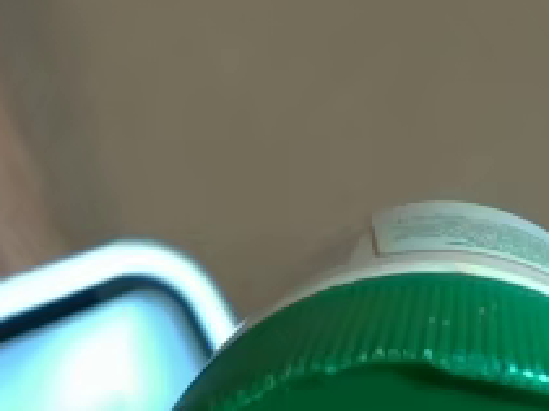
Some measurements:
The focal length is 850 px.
[INFO] lens-to-spot at pixel (126, 183) distance: 32.6 cm
[INFO] the spot at pixel (498, 378) depth value: 6.5 cm
[INFO] estimated depth of the spot at pixel (35, 141): 34.5 cm
